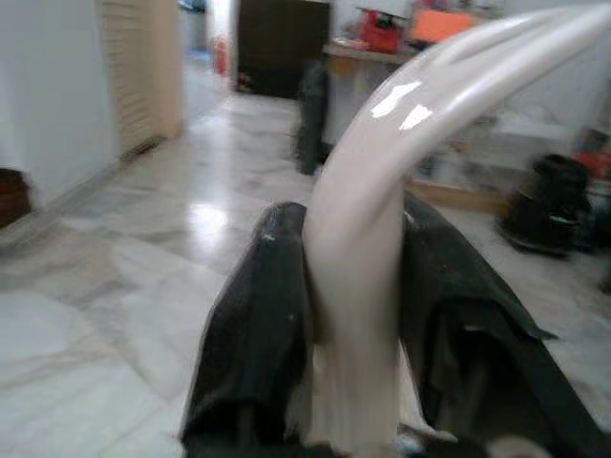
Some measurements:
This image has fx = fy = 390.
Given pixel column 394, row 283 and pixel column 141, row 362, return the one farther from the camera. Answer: Pixel column 141, row 362 is further.
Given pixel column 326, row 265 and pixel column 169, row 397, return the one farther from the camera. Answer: Pixel column 169, row 397 is further.
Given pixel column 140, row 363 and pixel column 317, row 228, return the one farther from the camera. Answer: Pixel column 140, row 363 is further.
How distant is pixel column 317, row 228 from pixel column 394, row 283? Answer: Best guess: 0.7 inches.
